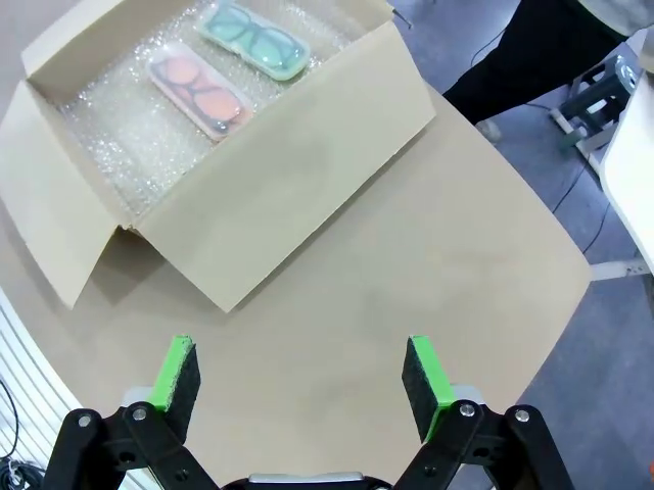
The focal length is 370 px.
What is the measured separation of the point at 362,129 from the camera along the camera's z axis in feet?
1.213

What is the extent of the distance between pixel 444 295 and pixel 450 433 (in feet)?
1.141

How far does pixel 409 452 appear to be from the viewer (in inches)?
15.07

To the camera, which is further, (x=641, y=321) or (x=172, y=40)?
(x=641, y=321)

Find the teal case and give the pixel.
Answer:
(252, 39)

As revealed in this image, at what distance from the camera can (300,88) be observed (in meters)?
0.325

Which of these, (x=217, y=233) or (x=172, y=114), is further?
(x=172, y=114)

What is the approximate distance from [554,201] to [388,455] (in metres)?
1.560

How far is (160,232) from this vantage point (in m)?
0.299

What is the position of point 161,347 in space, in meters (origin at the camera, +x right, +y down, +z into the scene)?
(-0.181, 0.104, 0.367)

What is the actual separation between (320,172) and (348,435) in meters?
0.286

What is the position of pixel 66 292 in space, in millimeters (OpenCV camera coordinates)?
(-258, 40, 301)

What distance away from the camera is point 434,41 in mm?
1526

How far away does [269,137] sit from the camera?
32.4 centimetres

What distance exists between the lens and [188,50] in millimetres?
407

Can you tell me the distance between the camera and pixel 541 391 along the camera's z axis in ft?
4.421

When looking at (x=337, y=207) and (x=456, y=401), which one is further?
(x=337, y=207)

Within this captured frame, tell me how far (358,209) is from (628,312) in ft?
6.340
